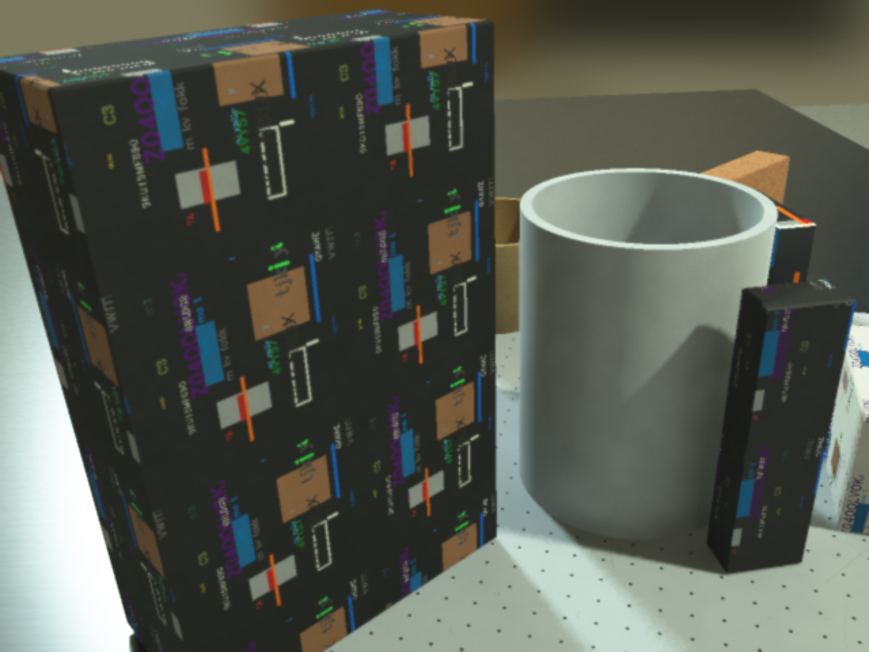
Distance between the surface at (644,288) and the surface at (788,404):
2.5 inches
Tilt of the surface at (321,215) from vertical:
0 degrees
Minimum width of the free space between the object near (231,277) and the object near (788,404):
3.3 inches
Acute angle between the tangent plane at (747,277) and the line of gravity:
0 degrees
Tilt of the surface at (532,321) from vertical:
0 degrees
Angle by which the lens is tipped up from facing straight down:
63 degrees
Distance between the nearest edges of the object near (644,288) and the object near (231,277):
1.1 inches
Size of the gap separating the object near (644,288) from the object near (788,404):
0.3 inches
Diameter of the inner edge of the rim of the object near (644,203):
3.4 inches
